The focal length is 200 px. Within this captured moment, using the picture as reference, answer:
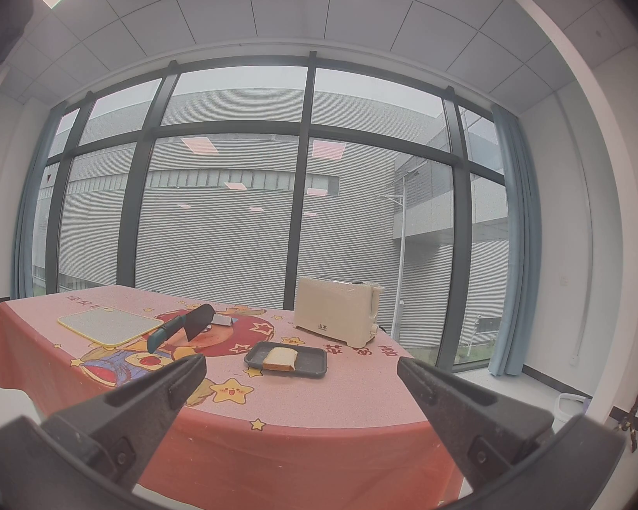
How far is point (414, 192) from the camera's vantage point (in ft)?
5.423

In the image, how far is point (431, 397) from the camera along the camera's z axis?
70 millimetres

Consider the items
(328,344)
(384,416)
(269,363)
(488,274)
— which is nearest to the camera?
(384,416)

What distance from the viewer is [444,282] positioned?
5.543 feet

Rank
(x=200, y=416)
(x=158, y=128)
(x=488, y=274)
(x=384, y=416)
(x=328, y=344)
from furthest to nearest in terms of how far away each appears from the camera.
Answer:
(x=488, y=274)
(x=158, y=128)
(x=328, y=344)
(x=384, y=416)
(x=200, y=416)

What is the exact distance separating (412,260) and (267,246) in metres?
1.198

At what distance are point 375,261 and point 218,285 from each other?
128.1 cm

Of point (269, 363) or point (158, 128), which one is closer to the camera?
point (269, 363)

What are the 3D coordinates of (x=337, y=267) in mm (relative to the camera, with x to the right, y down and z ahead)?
(143, 96, 1570)

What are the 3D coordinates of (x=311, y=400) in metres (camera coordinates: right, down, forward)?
(-0.009, 0.225, 0.273)

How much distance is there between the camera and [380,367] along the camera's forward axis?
0.396m

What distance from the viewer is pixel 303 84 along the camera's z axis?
1.572m

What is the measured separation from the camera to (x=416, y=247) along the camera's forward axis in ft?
5.428

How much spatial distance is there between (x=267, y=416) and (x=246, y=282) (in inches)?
55.45

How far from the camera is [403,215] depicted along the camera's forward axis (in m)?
1.640

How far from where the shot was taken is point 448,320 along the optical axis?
1.650 m

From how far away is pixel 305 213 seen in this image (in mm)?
1538

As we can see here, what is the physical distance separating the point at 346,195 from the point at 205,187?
3.847 feet

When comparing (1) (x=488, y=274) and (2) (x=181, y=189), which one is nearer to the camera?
(2) (x=181, y=189)

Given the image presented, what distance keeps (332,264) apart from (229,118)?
156.7cm

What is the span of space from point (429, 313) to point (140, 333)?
6.437 feet

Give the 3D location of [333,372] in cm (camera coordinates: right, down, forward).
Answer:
(3.1, 23.0, 36.6)

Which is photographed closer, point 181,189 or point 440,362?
point 181,189
